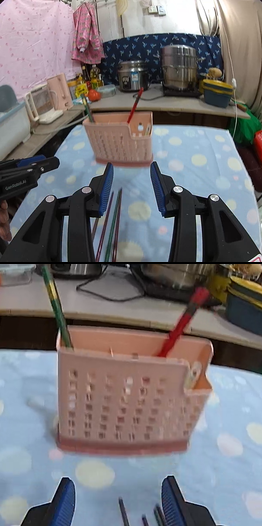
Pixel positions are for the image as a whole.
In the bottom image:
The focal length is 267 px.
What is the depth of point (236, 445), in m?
0.39
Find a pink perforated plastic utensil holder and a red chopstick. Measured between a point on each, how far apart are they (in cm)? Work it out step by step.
Pink perforated plastic utensil holder: pixel (129, 396), depth ~ 29.1 cm
Red chopstick: pixel (182, 323), depth ~ 29.7 cm
Offset in the image plane ~ 10.9 cm
Depth offset = 29.7 - 29.1 = 0.6 cm
Distance = sqrt(offset in the image plane**2 + depth offset**2) = sqrt(10.9**2 + 0.6**2) = 10.9 cm
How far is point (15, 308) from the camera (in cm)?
60.1
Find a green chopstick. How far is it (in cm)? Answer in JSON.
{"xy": [54, 305], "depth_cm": 26.7}
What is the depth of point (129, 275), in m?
1.04
